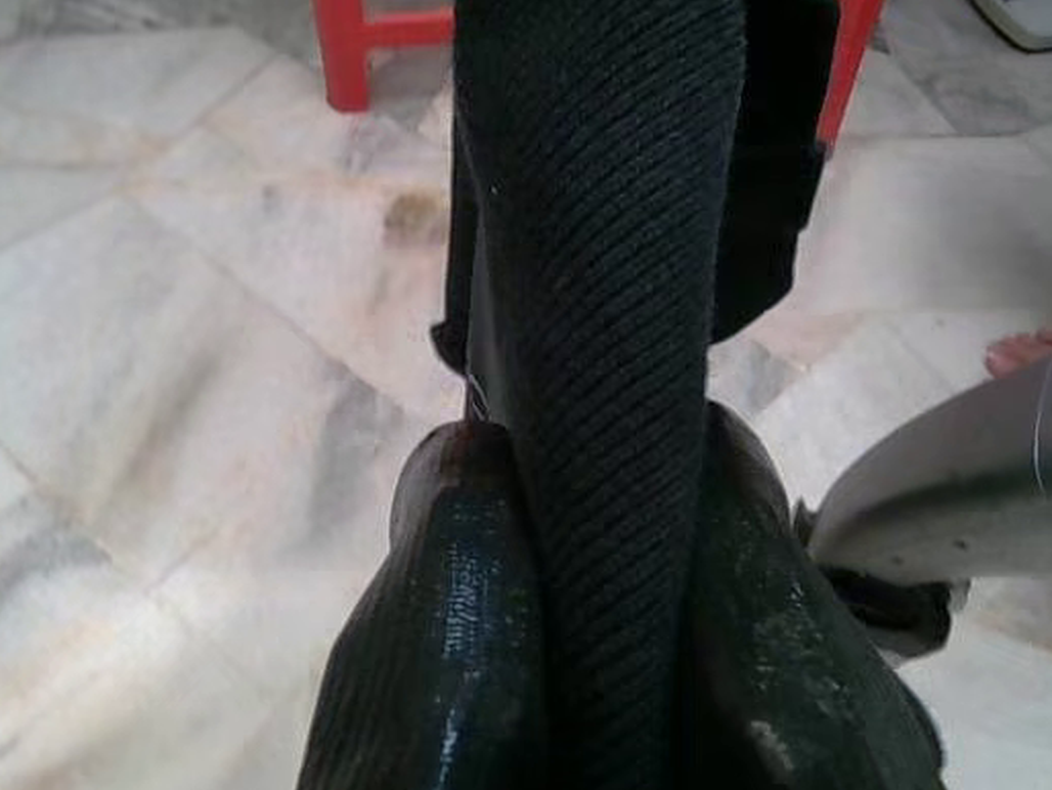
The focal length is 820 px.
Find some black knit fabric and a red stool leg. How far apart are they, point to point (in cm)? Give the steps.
Black knit fabric: pixel (598, 23), depth ≈ 6.2 cm
Red stool leg: pixel (344, 9), depth ≈ 99.4 cm
Difference in the image plane ≈ 50.1 cm
Depth difference = 99.4 - 6.2 = 93.2 cm
Straight-line distance = √(difference in the image plane² + depth difference²) = √(50.1² + 93.2²) = 105.8 cm
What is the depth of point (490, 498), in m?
0.067
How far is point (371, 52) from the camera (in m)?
1.132
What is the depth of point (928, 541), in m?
0.383
